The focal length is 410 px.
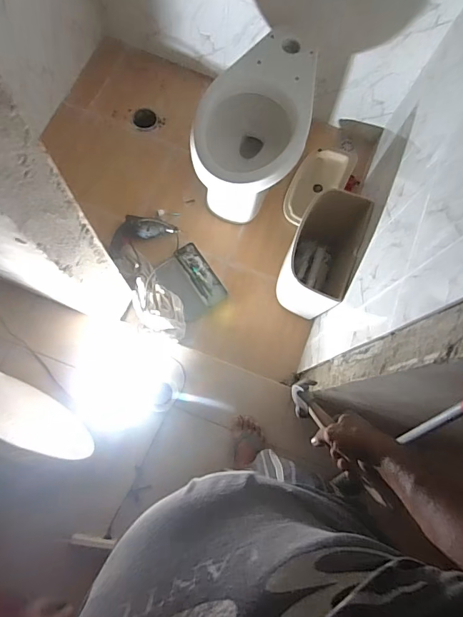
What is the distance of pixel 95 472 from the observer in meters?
1.309

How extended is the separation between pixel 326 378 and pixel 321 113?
124.6cm

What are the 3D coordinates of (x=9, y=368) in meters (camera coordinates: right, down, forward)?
(-0.764, 0.206, 1.412)

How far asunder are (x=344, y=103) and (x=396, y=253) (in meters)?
1.110

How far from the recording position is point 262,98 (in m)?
1.397

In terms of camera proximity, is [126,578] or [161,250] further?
[161,250]

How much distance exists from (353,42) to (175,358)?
132.5 cm

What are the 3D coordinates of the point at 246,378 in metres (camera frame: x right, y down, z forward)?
(0.051, 0.243, 1.416)

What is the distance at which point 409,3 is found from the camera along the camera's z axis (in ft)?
4.276

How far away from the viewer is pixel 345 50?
5.055 ft

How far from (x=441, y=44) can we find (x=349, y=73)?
0.360m

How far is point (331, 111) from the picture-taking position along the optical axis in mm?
1782

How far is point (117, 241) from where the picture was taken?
5.117 feet

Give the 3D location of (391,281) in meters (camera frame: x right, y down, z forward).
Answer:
(0.344, -0.058, 0.884)

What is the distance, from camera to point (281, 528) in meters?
0.311

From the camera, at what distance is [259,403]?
1.392m

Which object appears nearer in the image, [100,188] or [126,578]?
[126,578]

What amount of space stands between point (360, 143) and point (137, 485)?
1.659 metres

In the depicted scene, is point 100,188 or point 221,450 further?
point 100,188

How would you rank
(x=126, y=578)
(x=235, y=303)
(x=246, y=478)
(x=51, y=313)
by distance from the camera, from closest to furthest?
(x=126, y=578) < (x=246, y=478) < (x=51, y=313) < (x=235, y=303)

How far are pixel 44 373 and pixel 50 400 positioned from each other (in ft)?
0.569

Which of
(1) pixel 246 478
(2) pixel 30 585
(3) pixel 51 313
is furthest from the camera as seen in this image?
(3) pixel 51 313

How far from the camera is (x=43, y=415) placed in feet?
4.064
